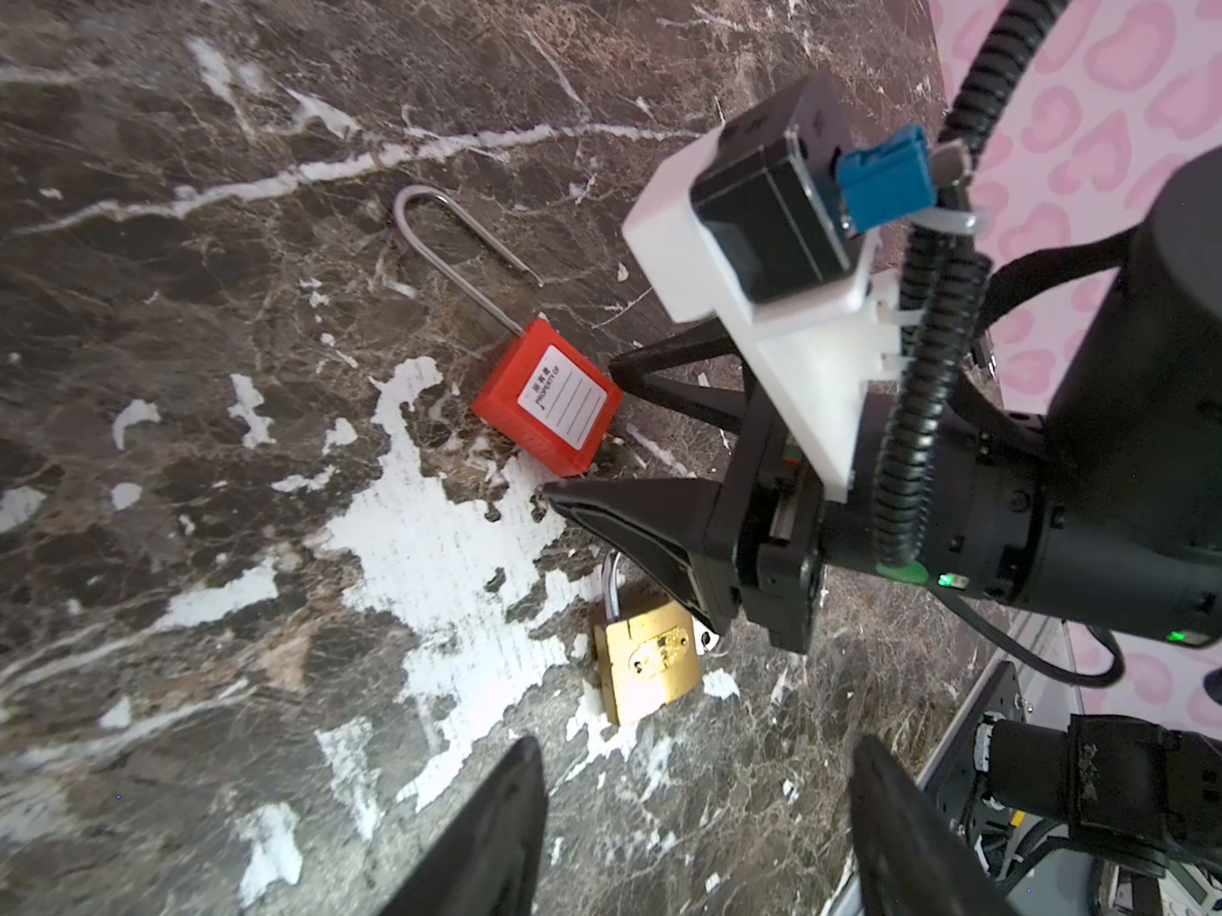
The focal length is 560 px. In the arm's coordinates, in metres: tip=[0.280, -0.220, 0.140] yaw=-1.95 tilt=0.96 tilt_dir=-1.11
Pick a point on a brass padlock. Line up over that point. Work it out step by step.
Brass padlock: pixel (651, 663)
Spot straight below the gripper: (414, 668)
Gap right in the image: about 0.088 m
Gap up in the image: about -0.006 m
Image right, in the arm's axes = (cos(yaw), sin(yaw)) = (cos(-1.95), sin(-1.95)) = (-0.370, -0.929)
Image up, in the arm's axes = (-sin(yaw), cos(yaw)) = (0.929, -0.370)
Move = gap right * image right + gap up * image up = 0.088 * (-0.370, -0.929) + (-0.006) * (0.929, -0.370) = (-0.038, -0.080) m
New position = tip + move = (0.280, -0.220) + (-0.038, -0.080) = (0.242, -0.300) m
Distance to move = sqrt((-0.038)^2 + (-0.080)^2) = 0.089 m
Already lined up (within 0.02 m)? 0.089 >= 0.02, so no
